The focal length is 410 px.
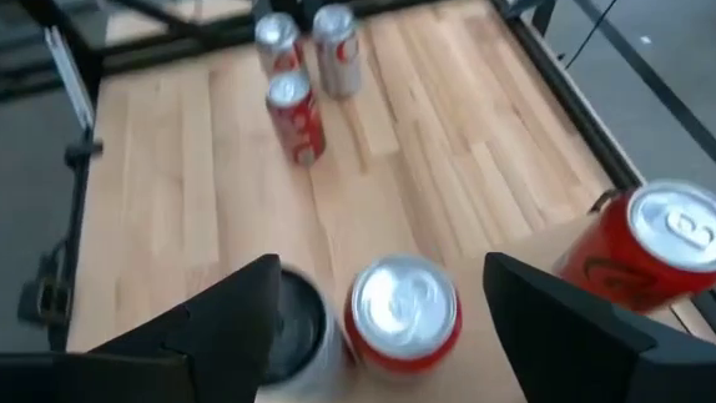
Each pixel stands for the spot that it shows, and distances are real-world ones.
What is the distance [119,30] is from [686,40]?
2228mm

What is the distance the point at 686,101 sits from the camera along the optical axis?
1.643 metres

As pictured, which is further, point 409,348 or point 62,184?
point 62,184

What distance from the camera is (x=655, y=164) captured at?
1.509 m

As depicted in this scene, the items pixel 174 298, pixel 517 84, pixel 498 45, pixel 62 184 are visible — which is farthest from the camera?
pixel 62 184

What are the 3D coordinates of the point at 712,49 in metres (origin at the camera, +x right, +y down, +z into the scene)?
(1.543, -0.662, 1.777)

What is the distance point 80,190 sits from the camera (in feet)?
1.944

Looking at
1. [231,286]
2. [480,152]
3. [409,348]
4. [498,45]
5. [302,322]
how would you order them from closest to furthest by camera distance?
[231,286] → [302,322] → [409,348] → [480,152] → [498,45]

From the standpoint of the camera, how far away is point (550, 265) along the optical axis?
1.115ft

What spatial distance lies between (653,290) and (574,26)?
6.823ft

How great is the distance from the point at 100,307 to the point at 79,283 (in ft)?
0.170

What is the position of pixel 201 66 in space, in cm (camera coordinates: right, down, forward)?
(-27.9, -23.9, 70.9)

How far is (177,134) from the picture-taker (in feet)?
2.080

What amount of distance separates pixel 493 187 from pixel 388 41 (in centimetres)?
33.2

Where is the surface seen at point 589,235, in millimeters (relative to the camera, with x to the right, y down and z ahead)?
(148, 22, 262)

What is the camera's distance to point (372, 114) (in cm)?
62.5

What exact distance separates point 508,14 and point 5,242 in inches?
74.54

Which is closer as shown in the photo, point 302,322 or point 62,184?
point 302,322

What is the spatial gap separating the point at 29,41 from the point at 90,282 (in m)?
2.295

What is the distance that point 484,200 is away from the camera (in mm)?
538

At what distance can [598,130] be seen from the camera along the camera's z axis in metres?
0.563

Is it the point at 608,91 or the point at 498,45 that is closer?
the point at 498,45

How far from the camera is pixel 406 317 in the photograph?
207mm
